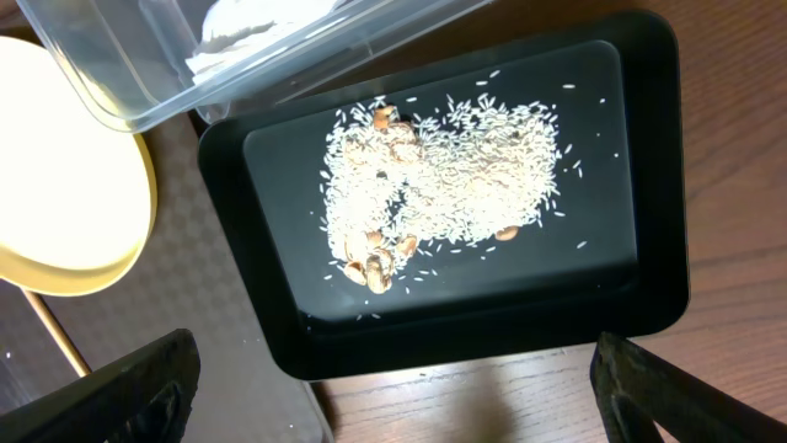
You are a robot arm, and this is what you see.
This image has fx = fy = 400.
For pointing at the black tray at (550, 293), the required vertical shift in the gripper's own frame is down.
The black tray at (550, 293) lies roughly 224mm from the fingertips.
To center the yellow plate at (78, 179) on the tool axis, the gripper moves 238mm to the left and 25mm down.
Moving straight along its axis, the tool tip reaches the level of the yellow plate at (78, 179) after 212mm.
